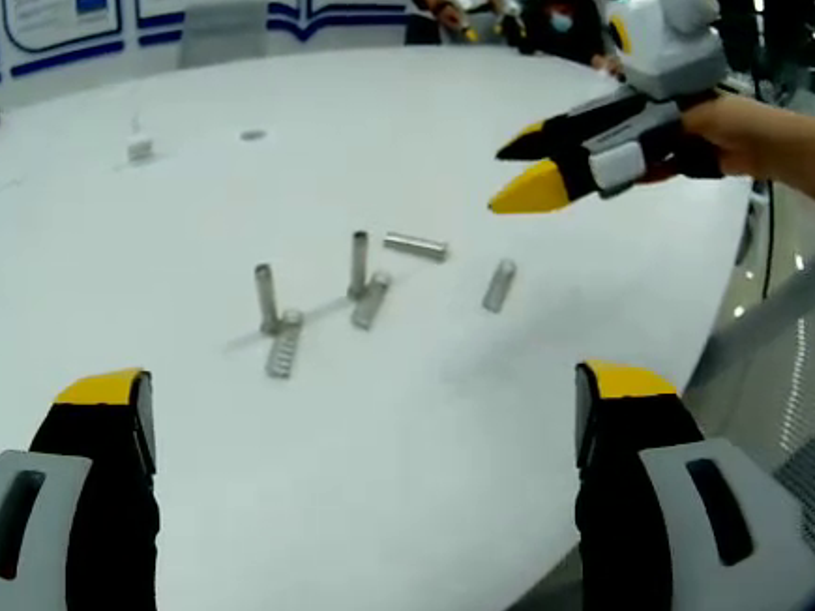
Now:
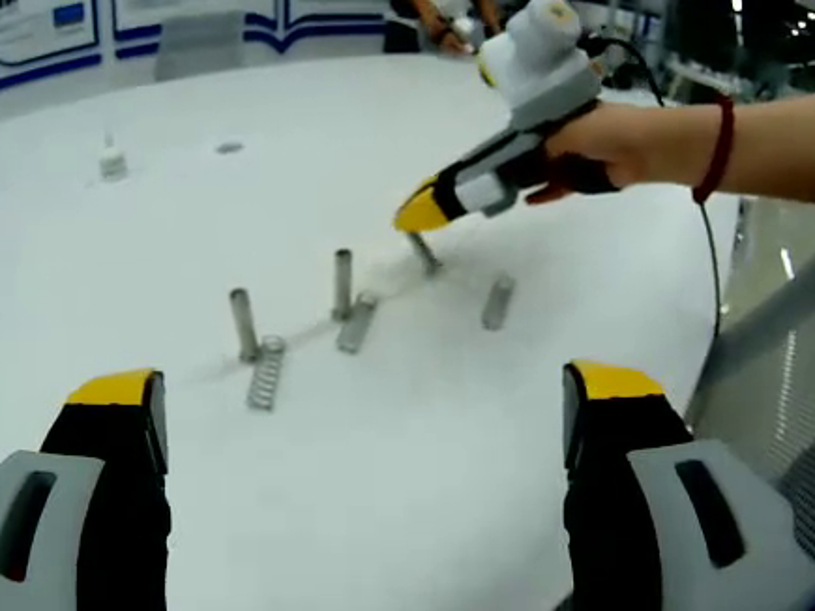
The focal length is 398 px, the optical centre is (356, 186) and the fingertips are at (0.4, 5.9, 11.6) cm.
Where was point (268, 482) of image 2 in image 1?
[283, 447]
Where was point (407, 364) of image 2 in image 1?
[416, 343]
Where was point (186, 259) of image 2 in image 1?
[211, 239]
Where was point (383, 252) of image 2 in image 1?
[396, 234]
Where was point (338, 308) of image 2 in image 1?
[353, 286]
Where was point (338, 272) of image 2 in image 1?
[354, 252]
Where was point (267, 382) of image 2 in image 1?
[286, 353]
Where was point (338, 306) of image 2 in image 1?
[353, 284]
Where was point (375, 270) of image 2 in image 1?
[389, 252]
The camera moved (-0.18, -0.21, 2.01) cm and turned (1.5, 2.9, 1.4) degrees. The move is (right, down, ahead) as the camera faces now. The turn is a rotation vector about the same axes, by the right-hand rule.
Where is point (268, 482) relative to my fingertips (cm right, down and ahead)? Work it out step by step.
Same point in image 1: (283, 447)
Lens distortion: too large to triangulate
Estimated depth ~ 16.5 cm
Right of the camera ~ -4.7 cm
Down from the camera ~ 15.8 cm
From the fingertips = (right, down, depth) - fingertips = (-4.7, 15.8, 16.5) - (0.4, 5.9, 11.6) = (-5.1, 9.9, 4.9) cm
If I closed now, would that point be between the fingertips? no
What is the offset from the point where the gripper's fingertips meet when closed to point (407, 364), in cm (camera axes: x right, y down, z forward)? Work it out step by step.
Same point in image 1: (416, 343)
Lens distortion: too large to triangulate
Estimated depth ~ 24.6 cm
Right of the camera ~ 3.4 cm
Down from the camera ~ 11.9 cm
From the fingertips = (right, down, depth) - fingertips = (3.4, 11.9, 24.6) - (0.4, 5.9, 11.6) = (3.0, 6.0, 13.0) cm
If I closed now, would that point be between the fingertips? no
